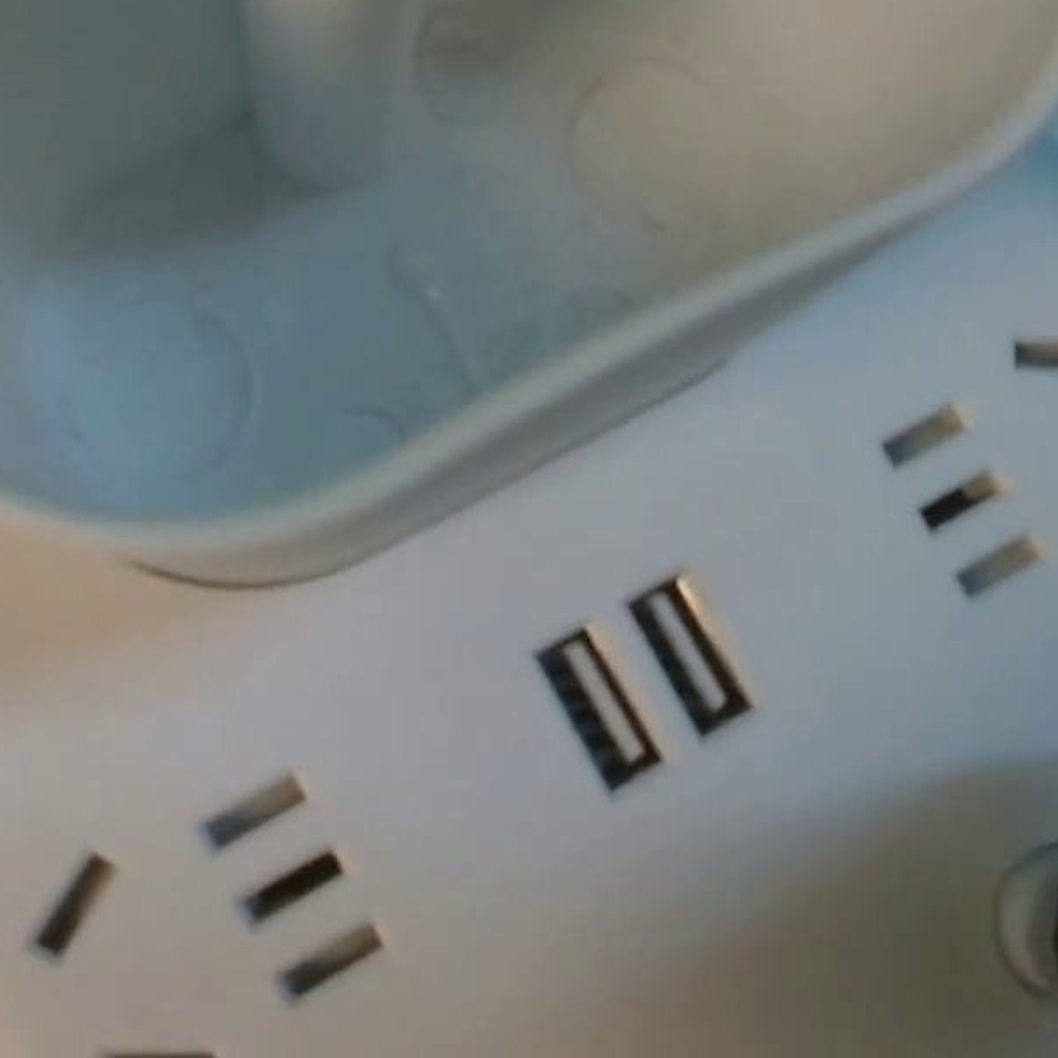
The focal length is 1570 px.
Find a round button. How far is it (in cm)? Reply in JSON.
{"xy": [1029, 919], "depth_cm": 12.2}
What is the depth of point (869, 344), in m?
0.126
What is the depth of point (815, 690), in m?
0.122
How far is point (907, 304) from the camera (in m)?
0.128
